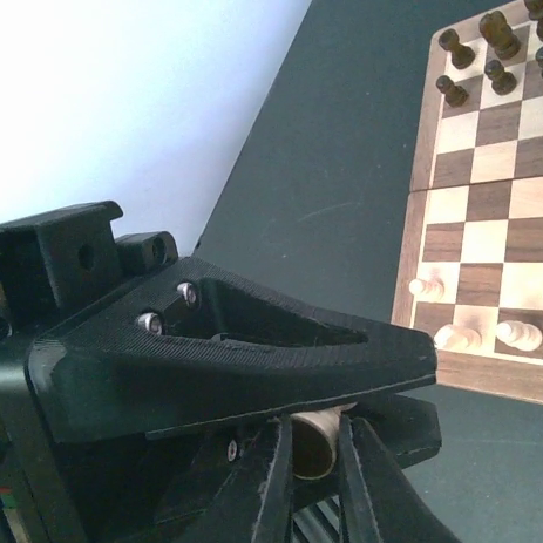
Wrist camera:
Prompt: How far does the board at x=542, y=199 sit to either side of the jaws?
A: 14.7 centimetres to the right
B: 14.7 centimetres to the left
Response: A

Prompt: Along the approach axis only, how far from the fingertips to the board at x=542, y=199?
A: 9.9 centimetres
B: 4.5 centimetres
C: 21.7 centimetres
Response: C

